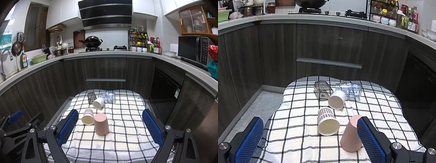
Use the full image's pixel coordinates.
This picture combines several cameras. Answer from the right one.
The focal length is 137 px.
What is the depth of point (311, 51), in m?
1.173
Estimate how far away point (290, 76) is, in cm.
133.5
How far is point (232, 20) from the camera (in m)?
0.767
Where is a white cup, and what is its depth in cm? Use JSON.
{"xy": [337, 99], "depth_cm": 54.3}
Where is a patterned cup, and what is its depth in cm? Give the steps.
Position in the image: (327, 120)
Opposite edges: (317, 121), (338, 121)
Apparent size = 338 - 317 = 21 px
True size ≈ 6.6 cm
Depth = focal length · true size / apparent size = 137 · 6.6 / 21 = 43.1 cm
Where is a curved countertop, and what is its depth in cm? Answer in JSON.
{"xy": [276, 17], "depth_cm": 104.8}
